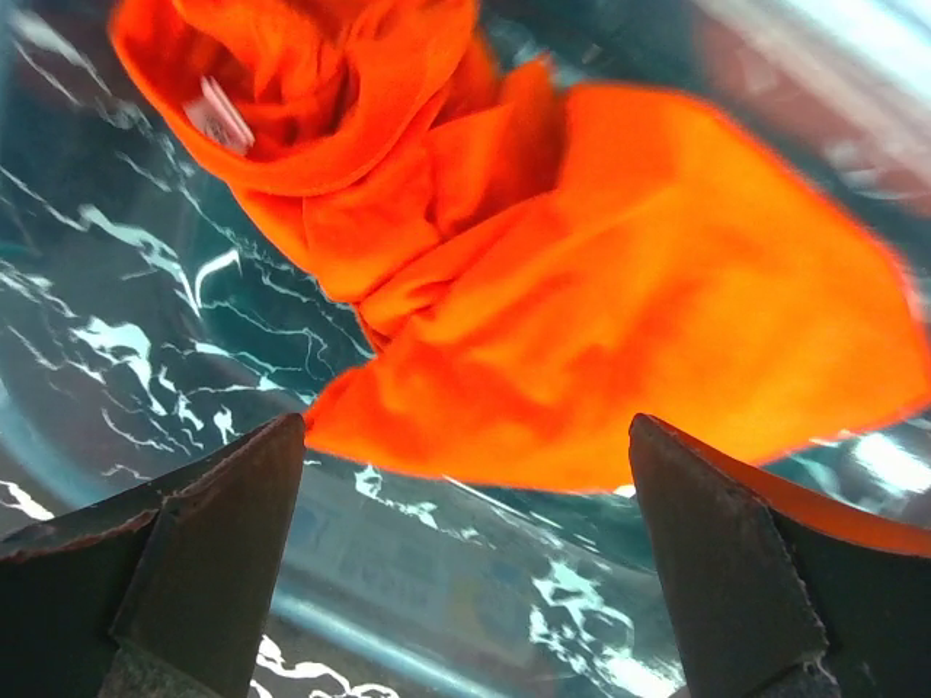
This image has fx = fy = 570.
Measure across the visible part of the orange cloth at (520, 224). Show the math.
True span ≈ 14.7 cm
Edge pixels: (520, 69), (520, 486)
Span in the image = 486 - 69 = 417 px
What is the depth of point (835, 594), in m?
0.066
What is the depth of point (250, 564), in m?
0.114
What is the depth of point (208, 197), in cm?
24.4
